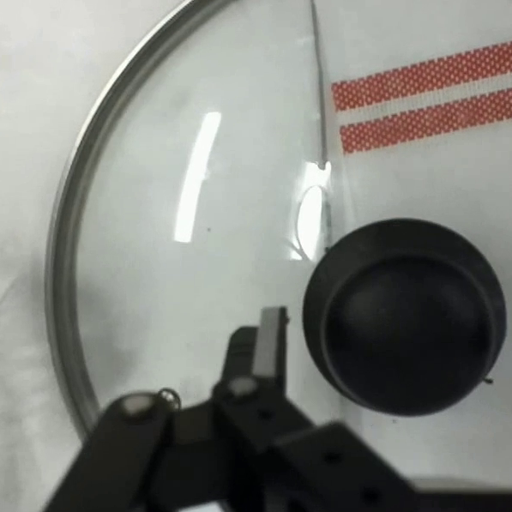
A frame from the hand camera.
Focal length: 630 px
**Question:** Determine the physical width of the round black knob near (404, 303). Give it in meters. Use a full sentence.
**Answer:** The estimated width of the round black knob near (404, 303) is 0.057 meters.

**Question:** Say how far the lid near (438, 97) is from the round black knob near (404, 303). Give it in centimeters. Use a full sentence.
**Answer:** The segment joining the lid near (438, 97) and the round black knob near (404, 303) has a length of 8.1 centimeters.

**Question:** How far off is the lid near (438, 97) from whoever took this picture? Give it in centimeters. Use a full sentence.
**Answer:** The camera sees the lid near (438, 97) at a depth of 21.4 centimeters.

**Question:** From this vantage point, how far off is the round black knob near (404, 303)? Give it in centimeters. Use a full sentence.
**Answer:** The depth of the round black knob near (404, 303) is 17.3 centimeters.

